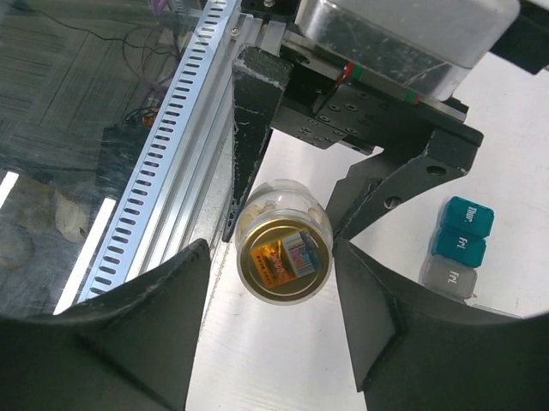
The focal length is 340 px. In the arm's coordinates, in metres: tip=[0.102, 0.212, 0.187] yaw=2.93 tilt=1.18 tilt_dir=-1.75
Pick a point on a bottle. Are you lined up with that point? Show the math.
Bottle: pixel (285, 235)
Where the gripper would land, going straight down: (272, 247)
Gap right in the picture ≈ 0.007 m
Gap up in the picture ≈ 0.001 m
Picture right, in the arm's axes = (cos(yaw), sin(yaw)) = (cos(2.93), sin(2.93)) = (-0.978, 0.210)
Picture up, in the arm's axes = (-sin(yaw), cos(yaw)) = (-0.210, -0.978)
Move = gap right × picture right + gap up × picture up = 0.007 × (-0.978, 0.210) + 0.001 × (-0.210, -0.978) = (-0.007, 0.000) m
Goal = tip + move = (0.102, 0.212) + (-0.007, 0.000) = (0.095, 0.212) m
Distance to move = √((-0.007)² + 0.000²) = 0.007 m
Lined up (within 0.02 m)? 0.007 < 0.02, so yes
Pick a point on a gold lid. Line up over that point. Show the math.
Gold lid: pixel (271, 274)
Where the gripper would land, going straight down: (272, 247)
Gap right in the picture ≈ 0.001 m
Gap up in the picture ≈ -0.013 m
Picture right, in the arm's axes = (cos(yaw), sin(yaw)) = (cos(2.93), sin(2.93)) = (-0.978, 0.210)
Picture up, in the arm's axes = (-sin(yaw), cos(yaw)) = (-0.210, -0.978)
Move = gap right × picture right + gap up × picture up = 0.001 × (-0.978, 0.210) + (-0.013) × (-0.210, -0.978) = (0.002, 0.013) m
Goal = tip + move = (0.102, 0.212) + (0.002, 0.013) = (0.104, 0.225) m
Distance to move = √(0.002² + 0.013²) = 0.013 m
Lined up to begin with (within 0.02 m)? 0.013 < 0.02, so yes
